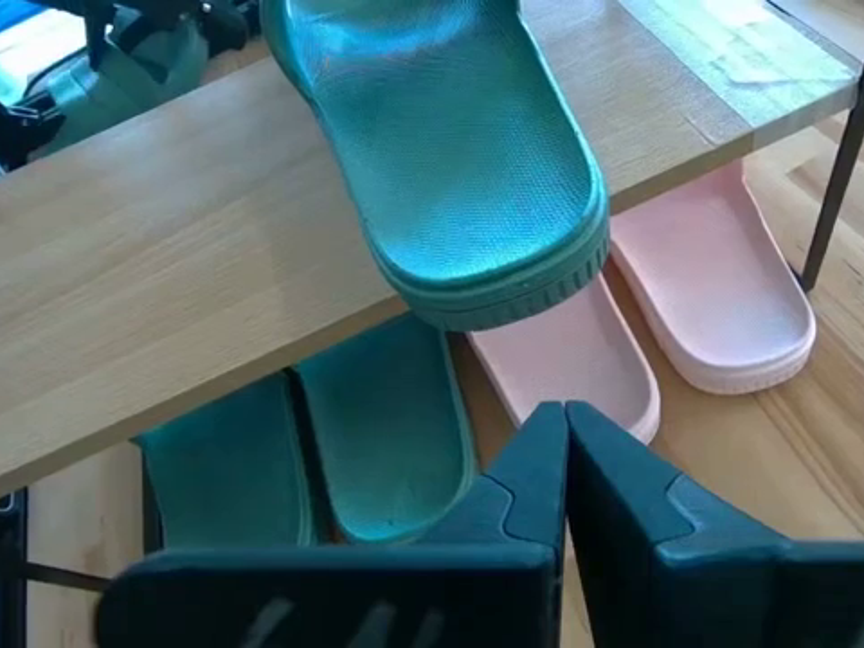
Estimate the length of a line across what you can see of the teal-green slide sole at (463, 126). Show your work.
Actual size ≈ 8.4 cm
Edge pixels: (347, 184), (554, 81)
Size in pixels = sqrt((554 - 347)^2 + (184 - 81)^2) = 231 px
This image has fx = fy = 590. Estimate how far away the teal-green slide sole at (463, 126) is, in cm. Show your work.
Depth = focal length * actual size / size in pixels = 590 * 8.4 / 231 = 21.5 cm
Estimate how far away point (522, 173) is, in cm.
19.4
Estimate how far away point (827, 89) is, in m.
0.222
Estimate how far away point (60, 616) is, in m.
0.330
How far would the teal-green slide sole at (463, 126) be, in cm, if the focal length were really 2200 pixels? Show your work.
Depth = focal length * actual size / size in pixels = 2200 * 8.4 / 231 = 80.0 cm
